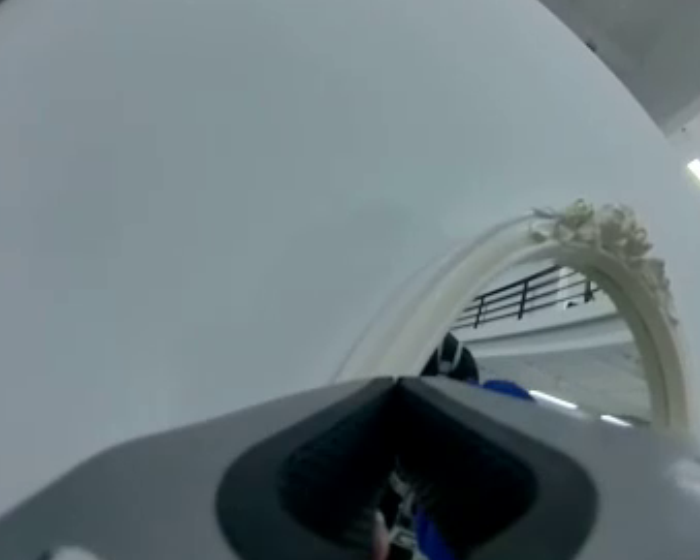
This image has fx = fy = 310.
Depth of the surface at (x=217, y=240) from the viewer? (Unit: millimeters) 289 mm
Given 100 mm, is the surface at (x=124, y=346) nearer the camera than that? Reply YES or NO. NO
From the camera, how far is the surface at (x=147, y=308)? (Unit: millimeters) 264 mm
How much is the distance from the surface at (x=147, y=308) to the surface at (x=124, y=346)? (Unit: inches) 1.5 in
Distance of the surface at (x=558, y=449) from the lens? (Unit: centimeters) 5.9 cm
